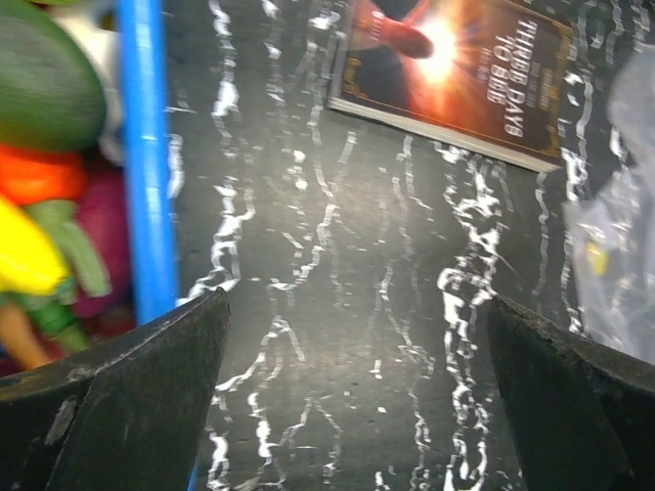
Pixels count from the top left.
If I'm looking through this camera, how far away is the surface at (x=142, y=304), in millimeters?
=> 210 millimeters
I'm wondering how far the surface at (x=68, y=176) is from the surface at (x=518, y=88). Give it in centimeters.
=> 35 centimeters
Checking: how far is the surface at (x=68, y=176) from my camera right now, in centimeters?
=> 23 centimeters
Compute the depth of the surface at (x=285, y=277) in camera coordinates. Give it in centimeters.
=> 35 centimeters
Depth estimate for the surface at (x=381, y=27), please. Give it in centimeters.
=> 35 centimeters
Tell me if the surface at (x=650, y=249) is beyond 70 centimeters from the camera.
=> no
